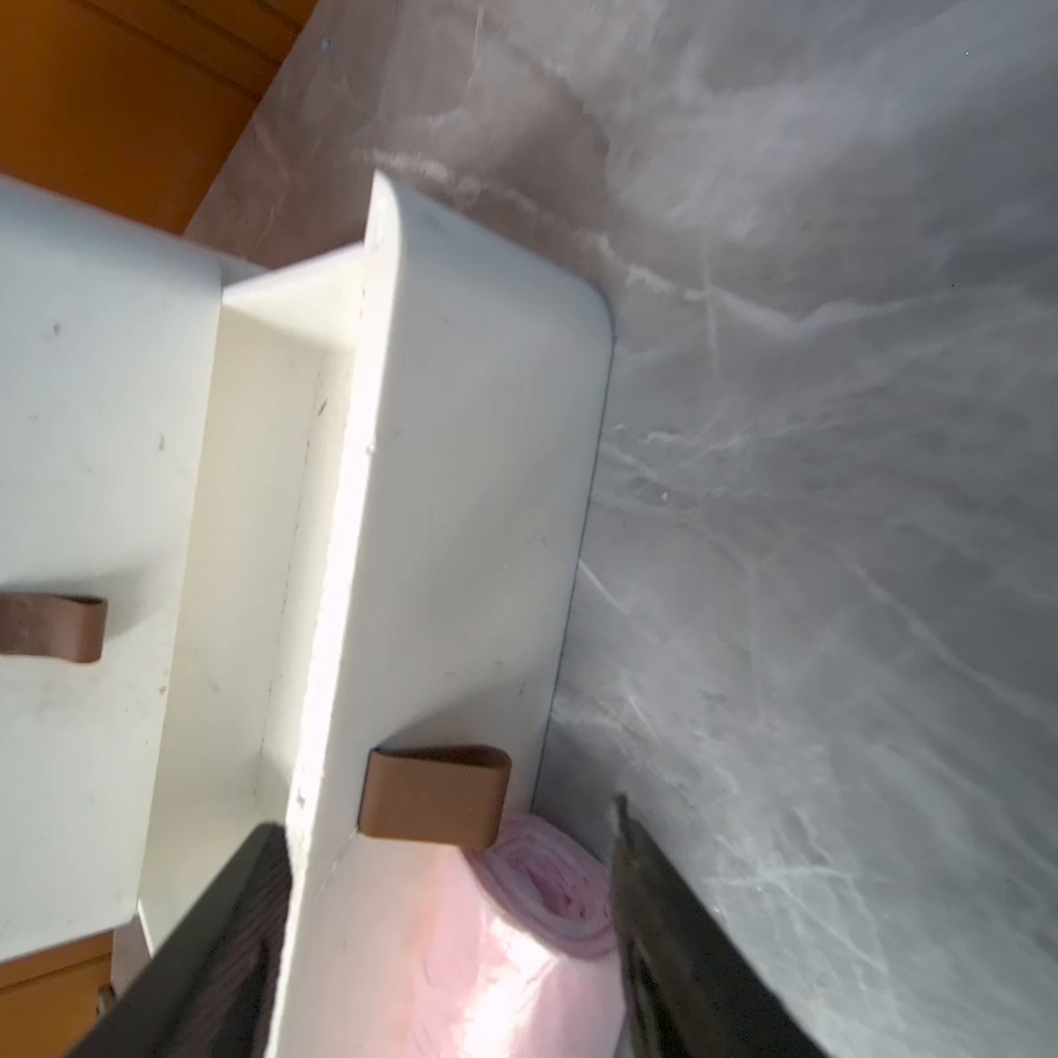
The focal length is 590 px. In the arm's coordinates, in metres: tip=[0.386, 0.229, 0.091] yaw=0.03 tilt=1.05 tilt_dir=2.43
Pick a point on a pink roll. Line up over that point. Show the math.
Pink roll: pixel (530, 918)
Where the gripper would land: (703, 780)
Error right in the image ~ -0.025 m
Error up in the image ~ -0.028 m
Image right, in the arm's axes = (cos(yaw), sin(yaw)) = (cos(0.03), sin(0.03)) = (1.000, 0.030)
Image up, in the arm's axes = (-sin(yaw), cos(yaw)) = (-0.030, 1.000)
Move = error right * image right + error up * image up = -0.025 * (1.000, 0.030) + (-0.028) * (-0.030, 1.000) = (-0.024, -0.029) m
New position = tip + move = (0.386, 0.229) + (-0.024, -0.029) = (0.362, 0.200) m
Length of the move = sqrt((-0.024)**2 + (-0.029)**2) = 0.038 m
Already lined up (within 0.02 m)? 0.038 >= 0.02, so no
